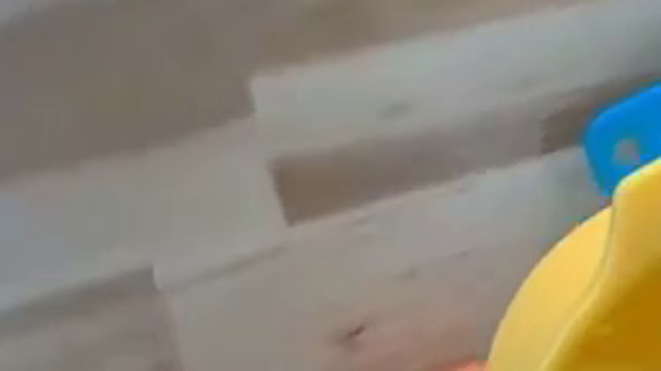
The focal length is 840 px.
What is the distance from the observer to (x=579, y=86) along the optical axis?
0.270 metres

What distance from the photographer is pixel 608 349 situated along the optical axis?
4.72 inches

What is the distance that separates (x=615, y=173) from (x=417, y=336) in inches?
3.15

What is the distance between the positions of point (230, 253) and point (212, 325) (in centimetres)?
2.2

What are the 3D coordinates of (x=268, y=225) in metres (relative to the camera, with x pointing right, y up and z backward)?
(-0.017, -0.012, -0.249)

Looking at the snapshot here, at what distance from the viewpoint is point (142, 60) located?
0.242m

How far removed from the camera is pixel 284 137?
0.821 feet

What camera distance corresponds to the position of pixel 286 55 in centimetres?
25.0

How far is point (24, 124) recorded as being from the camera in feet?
0.772

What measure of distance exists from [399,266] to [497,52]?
0.073 m

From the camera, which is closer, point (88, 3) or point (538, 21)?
point (88, 3)

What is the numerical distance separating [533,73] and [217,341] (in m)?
0.129

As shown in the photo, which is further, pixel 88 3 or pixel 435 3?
pixel 435 3

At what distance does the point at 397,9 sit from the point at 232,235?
83 millimetres

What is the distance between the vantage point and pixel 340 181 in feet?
0.834

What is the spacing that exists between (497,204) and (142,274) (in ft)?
0.361

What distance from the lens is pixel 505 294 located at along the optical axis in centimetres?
26.6

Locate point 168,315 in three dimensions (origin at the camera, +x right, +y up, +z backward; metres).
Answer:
(-0.046, -0.038, -0.244)

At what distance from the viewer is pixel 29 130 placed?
236mm

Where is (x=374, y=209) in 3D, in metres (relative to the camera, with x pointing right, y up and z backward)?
(0.014, -0.008, -0.256)
